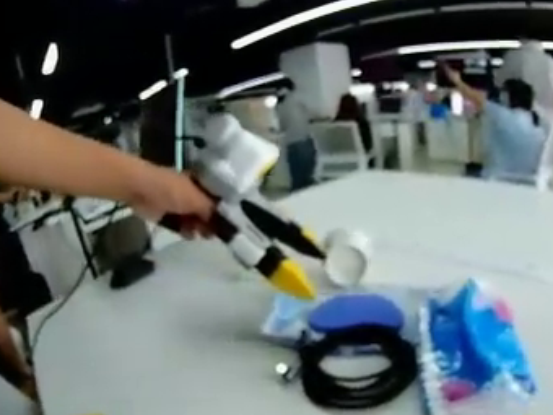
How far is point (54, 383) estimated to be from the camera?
337 millimetres

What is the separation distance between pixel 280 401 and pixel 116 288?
1.485ft

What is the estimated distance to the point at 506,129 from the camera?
179.6 centimetres

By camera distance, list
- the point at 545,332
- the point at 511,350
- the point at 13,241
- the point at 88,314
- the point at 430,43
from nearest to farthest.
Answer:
the point at 511,350, the point at 545,332, the point at 88,314, the point at 13,241, the point at 430,43

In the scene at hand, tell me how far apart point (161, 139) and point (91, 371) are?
0.62 metres

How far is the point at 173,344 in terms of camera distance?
39.3cm

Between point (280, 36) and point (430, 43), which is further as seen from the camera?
point (280, 36)

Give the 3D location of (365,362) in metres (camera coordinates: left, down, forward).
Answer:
(-0.086, 0.149, 0.303)

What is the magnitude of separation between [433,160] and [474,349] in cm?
467.4

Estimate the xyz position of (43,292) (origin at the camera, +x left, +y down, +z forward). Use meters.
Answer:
(1.337, 0.402, 1.586)

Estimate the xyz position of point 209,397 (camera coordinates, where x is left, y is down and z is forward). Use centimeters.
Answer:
(6.9, 18.0, 29.2)

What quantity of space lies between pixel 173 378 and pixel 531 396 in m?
0.36

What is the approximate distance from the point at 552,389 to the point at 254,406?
0.28 meters

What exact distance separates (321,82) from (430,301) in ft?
17.16

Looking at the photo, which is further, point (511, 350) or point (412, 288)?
point (412, 288)

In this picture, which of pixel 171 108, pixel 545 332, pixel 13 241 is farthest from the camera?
pixel 13 241

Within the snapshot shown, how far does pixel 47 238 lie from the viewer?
1611 mm

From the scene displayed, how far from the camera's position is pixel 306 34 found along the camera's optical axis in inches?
215.57

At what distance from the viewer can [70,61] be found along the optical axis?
380.7cm

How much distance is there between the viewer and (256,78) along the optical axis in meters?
5.71

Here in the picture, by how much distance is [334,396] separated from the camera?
25.7 cm

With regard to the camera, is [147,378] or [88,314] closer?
[147,378]

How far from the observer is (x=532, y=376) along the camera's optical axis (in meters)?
0.21
